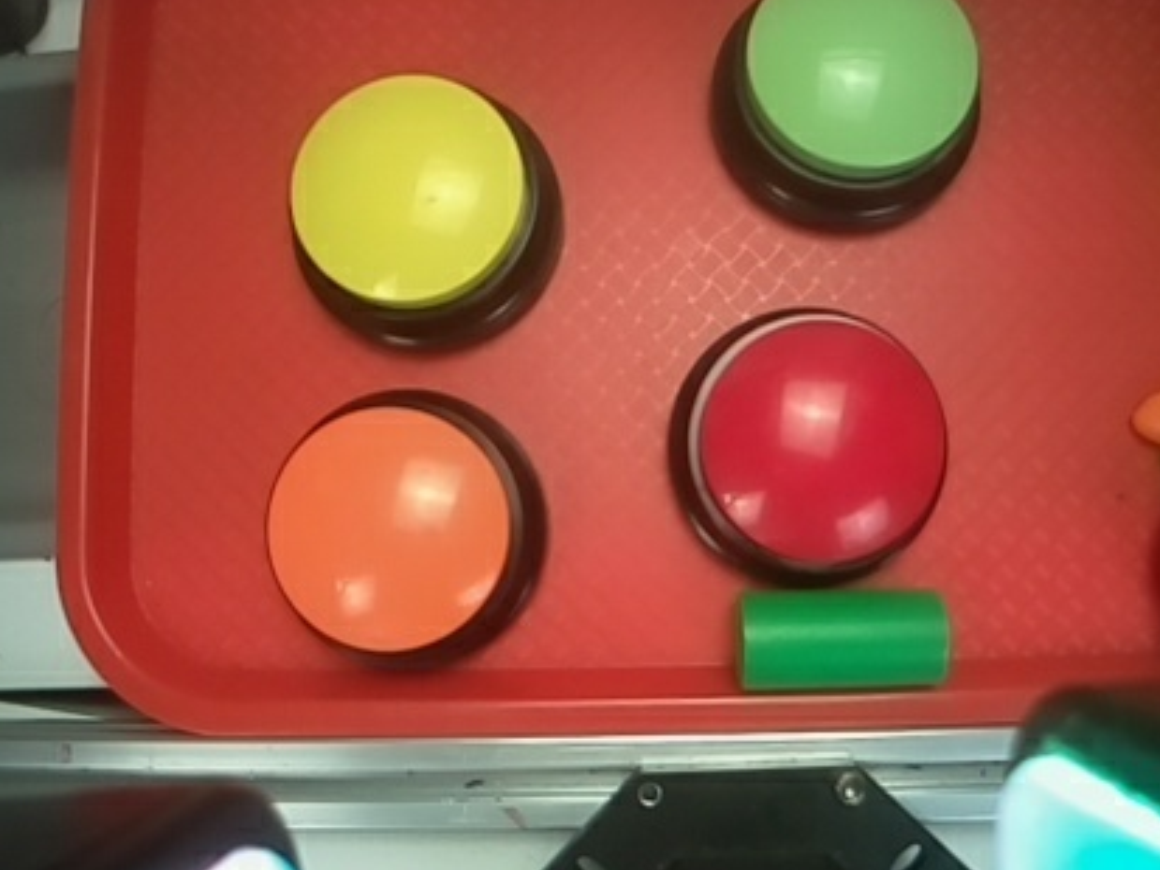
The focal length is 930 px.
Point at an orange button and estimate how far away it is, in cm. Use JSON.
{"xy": [391, 523], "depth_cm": 26.1}
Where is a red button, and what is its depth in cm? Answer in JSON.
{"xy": [815, 433], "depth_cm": 26.1}
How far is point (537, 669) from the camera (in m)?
0.293
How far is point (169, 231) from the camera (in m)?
0.298
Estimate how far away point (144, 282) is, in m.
0.297
